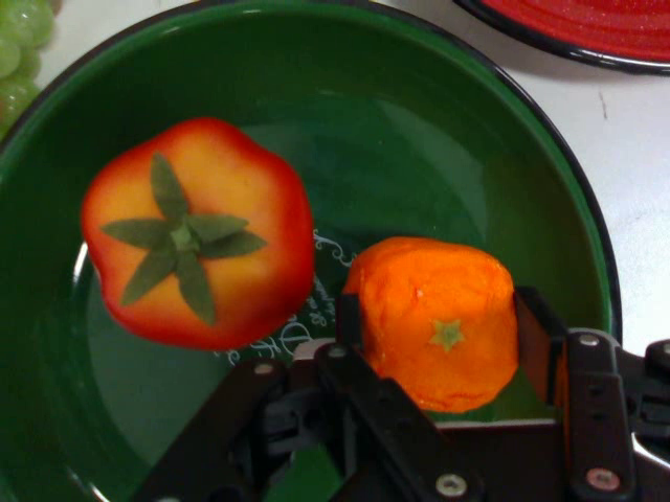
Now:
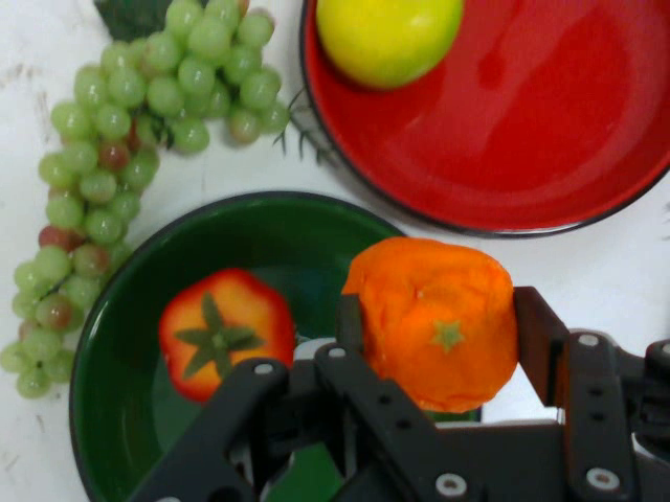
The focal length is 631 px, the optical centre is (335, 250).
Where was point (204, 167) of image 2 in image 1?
out of view
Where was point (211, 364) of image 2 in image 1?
[172, 279]
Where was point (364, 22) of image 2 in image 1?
out of view
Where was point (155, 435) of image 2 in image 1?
[95, 381]
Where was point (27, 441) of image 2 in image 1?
out of view
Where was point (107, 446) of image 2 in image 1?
[16, 400]
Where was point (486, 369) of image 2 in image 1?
moved
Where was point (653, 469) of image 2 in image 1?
on the gripper
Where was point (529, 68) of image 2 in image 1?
out of view
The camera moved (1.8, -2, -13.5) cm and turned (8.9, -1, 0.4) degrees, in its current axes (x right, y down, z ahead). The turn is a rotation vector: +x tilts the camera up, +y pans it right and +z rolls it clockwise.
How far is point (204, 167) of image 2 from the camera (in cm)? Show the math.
Same point in image 1: out of view, so can't triangulate
Depth ≈ 39.7 cm
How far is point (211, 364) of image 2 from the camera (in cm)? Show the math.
Same point in image 1: (172, 279)
Lens distortion: small
With the camera's turn undone = (172, 279) rotated by (-8.9, 1, -0.4) degrees = (181, 380)
Disparity in x = 181 - 211 = -30 px
Pixels from centre = 181 - 335 = -154 px
Depth = (focal length · move right - pixels from centre · move ahead) / disparity = (631 · 1.8 - (-154) · (-13.5)) / (-30) = (1135.8 - 2079) / (-30) = -943.2 / (-30) = 31.4 cm
